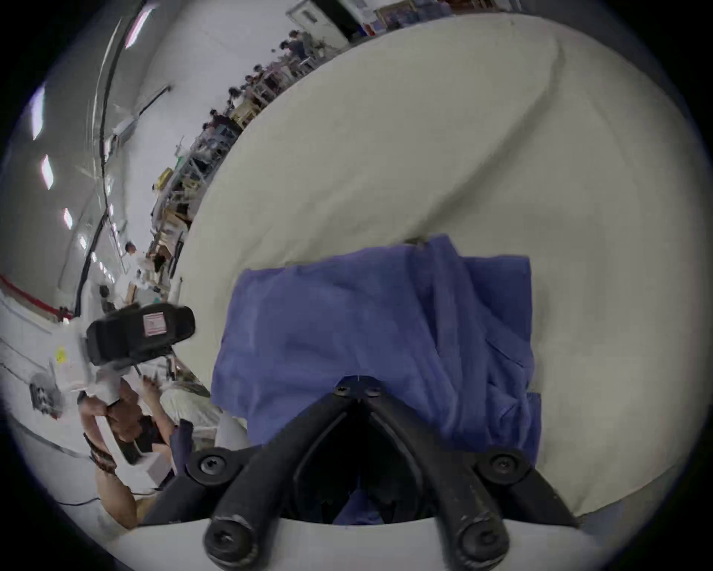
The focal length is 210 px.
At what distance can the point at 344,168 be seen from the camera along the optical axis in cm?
24.3

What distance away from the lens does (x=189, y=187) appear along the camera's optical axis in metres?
2.957

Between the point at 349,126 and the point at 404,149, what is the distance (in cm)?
15.0

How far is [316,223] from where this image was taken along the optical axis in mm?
236

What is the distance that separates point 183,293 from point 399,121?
77.9 cm

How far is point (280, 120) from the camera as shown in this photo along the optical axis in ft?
1.789

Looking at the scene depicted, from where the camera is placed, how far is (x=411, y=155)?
0.191 m

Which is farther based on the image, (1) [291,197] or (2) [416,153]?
(1) [291,197]

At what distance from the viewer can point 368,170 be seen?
217 millimetres

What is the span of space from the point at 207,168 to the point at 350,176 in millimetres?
8177

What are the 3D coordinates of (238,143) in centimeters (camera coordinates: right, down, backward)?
(-67.1, -81.0, -90.5)

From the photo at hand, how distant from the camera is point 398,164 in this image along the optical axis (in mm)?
197

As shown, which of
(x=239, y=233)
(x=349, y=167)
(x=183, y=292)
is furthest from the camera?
(x=183, y=292)

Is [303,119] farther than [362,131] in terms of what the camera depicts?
Yes

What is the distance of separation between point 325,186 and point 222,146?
7008mm

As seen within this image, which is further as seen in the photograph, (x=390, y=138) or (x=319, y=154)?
(x=319, y=154)

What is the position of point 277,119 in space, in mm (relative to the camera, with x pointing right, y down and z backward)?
(-294, -615, -587)

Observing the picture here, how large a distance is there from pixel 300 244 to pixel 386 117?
0.220 m

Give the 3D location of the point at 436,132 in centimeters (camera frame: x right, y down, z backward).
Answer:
(8.9, -17.0, -18.3)

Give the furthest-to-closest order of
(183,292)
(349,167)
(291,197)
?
(183,292) → (291,197) → (349,167)

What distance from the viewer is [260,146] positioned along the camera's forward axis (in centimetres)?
53.7

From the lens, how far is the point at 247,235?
13.39 inches

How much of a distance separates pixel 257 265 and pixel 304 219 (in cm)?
10.7
